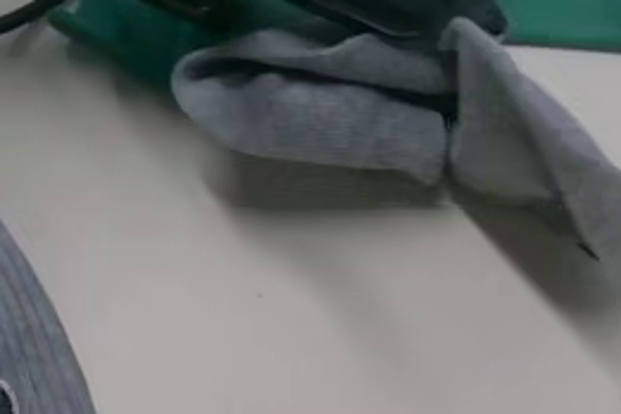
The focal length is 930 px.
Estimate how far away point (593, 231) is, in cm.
22.7
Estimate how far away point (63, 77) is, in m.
0.299
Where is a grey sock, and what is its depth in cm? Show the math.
Position in the image: (360, 103)
Edges: (411, 175), (456, 22)
Size in pixels = √((456 - 411)² + (175 - 22)²) = 159 px
Real size ≈ 4.1 cm
Depth = focal length · real size / size in pixels = 930 · 4.1 / 159 = 24.0 cm
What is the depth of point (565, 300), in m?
0.234
